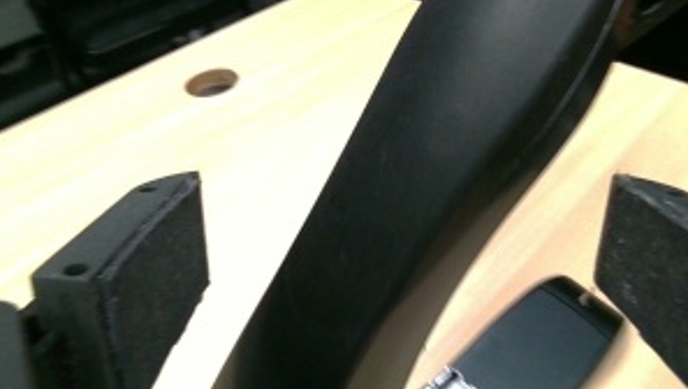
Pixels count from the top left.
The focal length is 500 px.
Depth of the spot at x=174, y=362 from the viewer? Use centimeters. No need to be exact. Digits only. 27
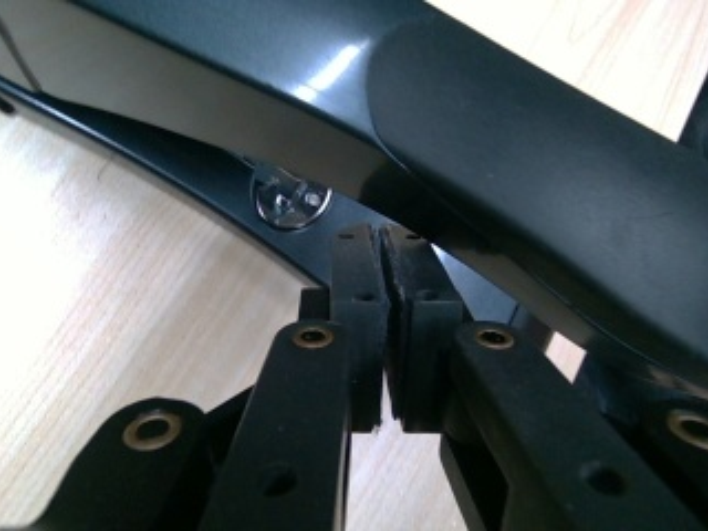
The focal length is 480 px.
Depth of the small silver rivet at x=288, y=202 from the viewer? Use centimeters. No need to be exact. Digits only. 15
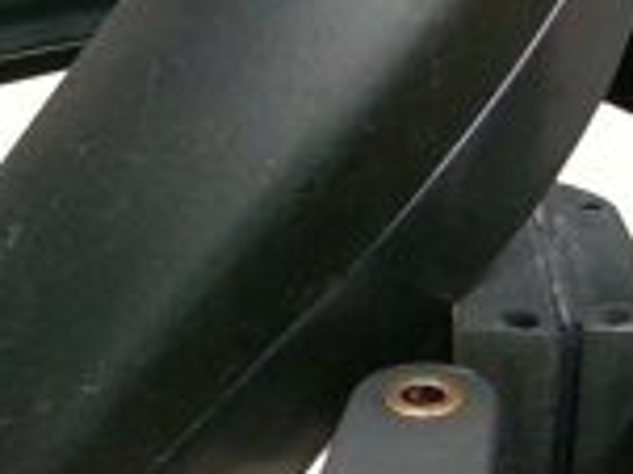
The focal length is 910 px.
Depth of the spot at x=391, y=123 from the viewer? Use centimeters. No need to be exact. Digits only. 8
